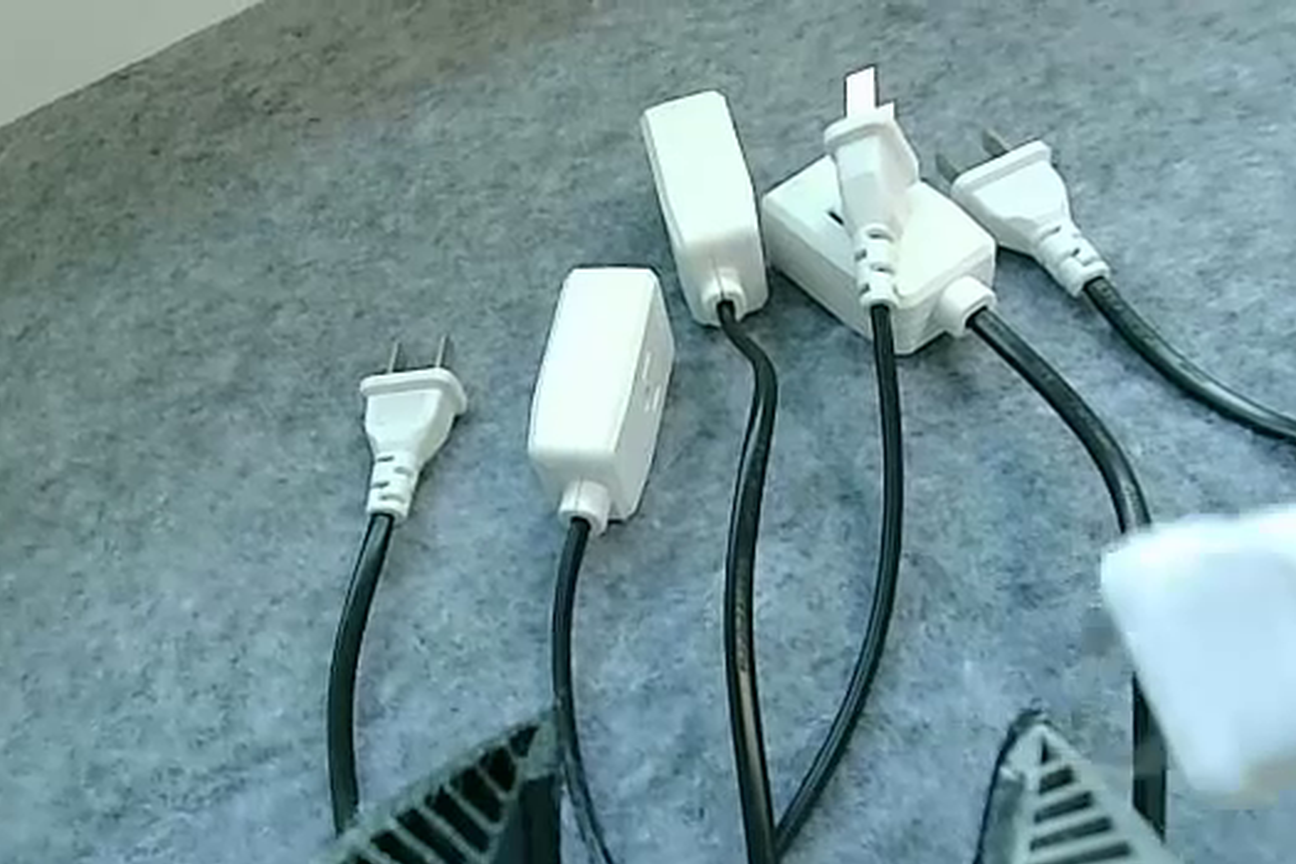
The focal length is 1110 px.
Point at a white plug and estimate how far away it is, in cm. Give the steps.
Location: (692, 141)
Edge pixels: (664, 220), (754, 196)
Apparent size = √((754 − 664)² + (220 − 196)²) = 93 px
Real size ≈ 2.0 cm
Depth = focal length × real size ÷ apparent size = 1110 × 2.0 ÷ 93 = 23.9 cm
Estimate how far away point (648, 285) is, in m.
0.23
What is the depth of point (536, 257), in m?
0.29
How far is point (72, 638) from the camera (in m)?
0.26
